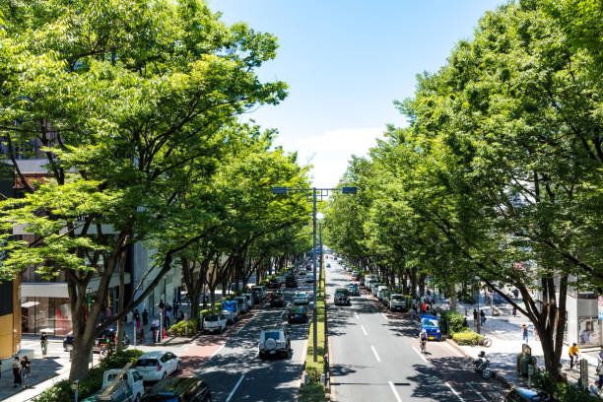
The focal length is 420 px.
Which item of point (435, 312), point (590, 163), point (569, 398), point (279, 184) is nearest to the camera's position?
point (590, 163)

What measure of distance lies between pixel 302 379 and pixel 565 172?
1305 cm

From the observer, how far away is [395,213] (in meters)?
26.9

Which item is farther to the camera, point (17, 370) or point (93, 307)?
point (17, 370)

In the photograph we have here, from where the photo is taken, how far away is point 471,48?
1973 cm

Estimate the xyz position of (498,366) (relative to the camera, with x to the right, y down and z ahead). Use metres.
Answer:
(10.85, 9.11, 23.03)

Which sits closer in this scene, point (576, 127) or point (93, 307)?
point (576, 127)

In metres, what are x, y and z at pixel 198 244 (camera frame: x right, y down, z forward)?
(-6.88, 2.93, 27.89)

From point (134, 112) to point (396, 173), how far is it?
20170mm

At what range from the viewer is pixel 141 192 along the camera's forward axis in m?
15.5

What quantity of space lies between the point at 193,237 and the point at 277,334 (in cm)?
813

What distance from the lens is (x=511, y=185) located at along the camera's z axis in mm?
15156

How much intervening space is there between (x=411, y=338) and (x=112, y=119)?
25247 mm

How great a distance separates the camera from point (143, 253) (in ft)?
133

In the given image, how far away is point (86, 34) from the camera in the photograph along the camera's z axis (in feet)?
38.0

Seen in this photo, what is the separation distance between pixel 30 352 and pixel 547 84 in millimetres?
30650

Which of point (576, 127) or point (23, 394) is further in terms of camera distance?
point (23, 394)

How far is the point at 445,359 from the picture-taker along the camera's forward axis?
24.3 metres

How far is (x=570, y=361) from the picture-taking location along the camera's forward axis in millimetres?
22953

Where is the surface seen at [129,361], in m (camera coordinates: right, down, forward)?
(-8.53, 7.94, 20.70)

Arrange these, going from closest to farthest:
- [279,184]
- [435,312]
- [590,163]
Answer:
[590,163], [279,184], [435,312]

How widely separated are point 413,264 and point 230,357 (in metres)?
13.5

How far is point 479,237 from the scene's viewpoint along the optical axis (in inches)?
666
